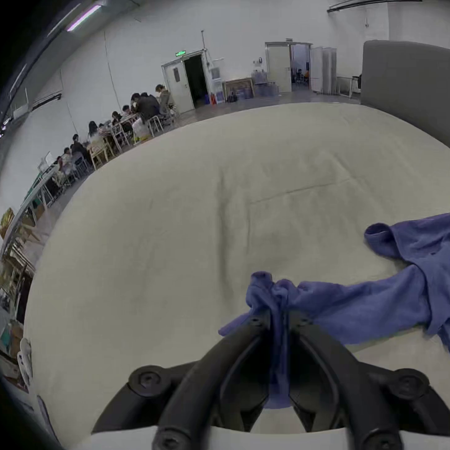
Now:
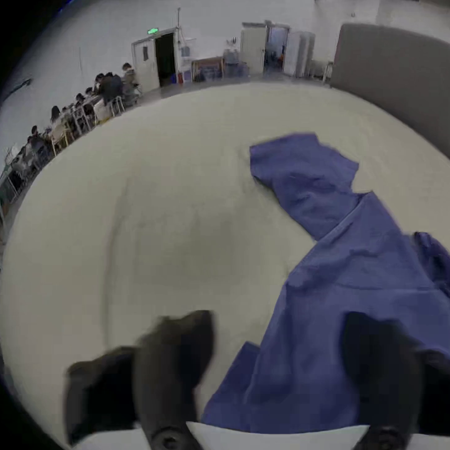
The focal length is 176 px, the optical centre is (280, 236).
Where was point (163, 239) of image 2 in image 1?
[276, 207]
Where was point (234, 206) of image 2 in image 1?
[323, 191]
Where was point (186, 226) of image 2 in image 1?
[292, 200]
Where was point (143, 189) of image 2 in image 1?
[245, 179]
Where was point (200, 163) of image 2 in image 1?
[287, 166]
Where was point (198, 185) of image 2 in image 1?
[292, 178]
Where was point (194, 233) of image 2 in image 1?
[299, 205]
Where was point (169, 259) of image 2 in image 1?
[285, 218]
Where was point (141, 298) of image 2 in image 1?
[265, 240]
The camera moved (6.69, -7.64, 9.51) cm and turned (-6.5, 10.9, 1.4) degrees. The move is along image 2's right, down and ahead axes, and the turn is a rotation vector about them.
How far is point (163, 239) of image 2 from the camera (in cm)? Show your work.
Match in image 1: (276, 207)
Lens distortion: too large to triangulate
Estimated depth ≈ 16.1 cm
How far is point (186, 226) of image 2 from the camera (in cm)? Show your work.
Match in image 1: (292, 200)
Lens distortion: too large to triangulate
Estimated depth ≈ 17.2 cm
